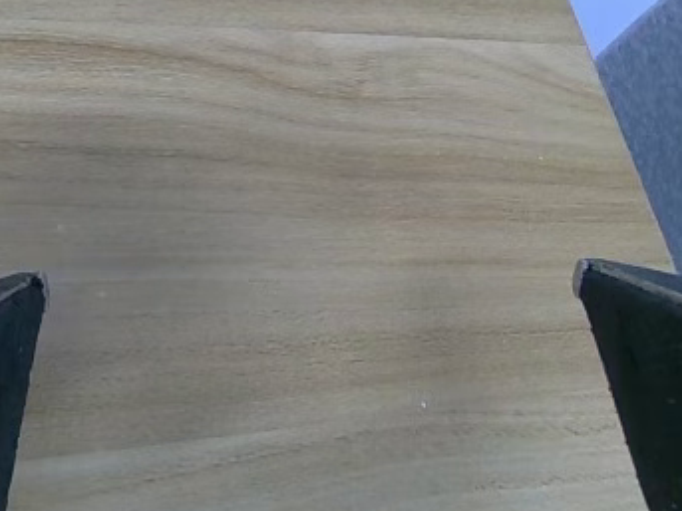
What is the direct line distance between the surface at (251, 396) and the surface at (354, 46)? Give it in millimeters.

78mm

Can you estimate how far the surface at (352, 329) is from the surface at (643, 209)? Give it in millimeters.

78mm

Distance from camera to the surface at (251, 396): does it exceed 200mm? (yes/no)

No

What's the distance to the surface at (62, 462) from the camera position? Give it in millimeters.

107mm

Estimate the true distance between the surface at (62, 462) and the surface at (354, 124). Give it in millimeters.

82mm

